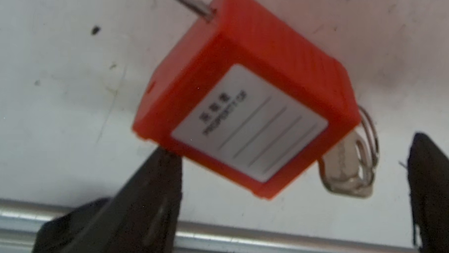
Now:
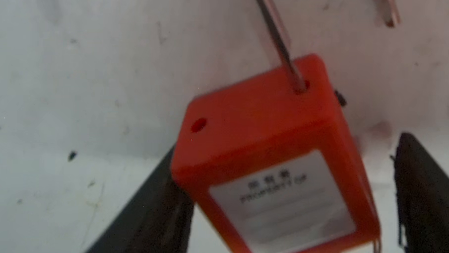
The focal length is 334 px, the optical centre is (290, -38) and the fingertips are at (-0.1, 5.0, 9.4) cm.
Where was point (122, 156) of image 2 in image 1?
[147, 34]
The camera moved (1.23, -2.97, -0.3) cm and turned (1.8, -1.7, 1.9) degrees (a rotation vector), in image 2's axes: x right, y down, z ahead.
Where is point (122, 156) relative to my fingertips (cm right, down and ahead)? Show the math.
In image 1: (147, 34)
Lens distortion: small
With the camera's turn undone = (147, 34) rotated by (-1.8, 1.7, -1.9) degrees = (160, 49)
Disparity in y = 49 - 156 = -107 px
Pixels from centre = 49 - (-38) = 87 px
Depth = (focal length * move down - pixels from centre * move ahead) / disparity = (334 * (-2.97) - 87 * (-0.3)) / (-107) = (-991.98 - (-26.1)) / (-107) = -965.88 / (-107) = 9.0 cm
Right of the camera ~ -4.5 cm
Down from the camera ~ 4.9 cm
Offset = (right, down, depth) - fingertips = (-4.5, 4.9, 9.0) - (-0.1, 5.0, 9.4) = (-4.4, -0.1, -0.4) cm
Is that point where the fingertips would close? maybe
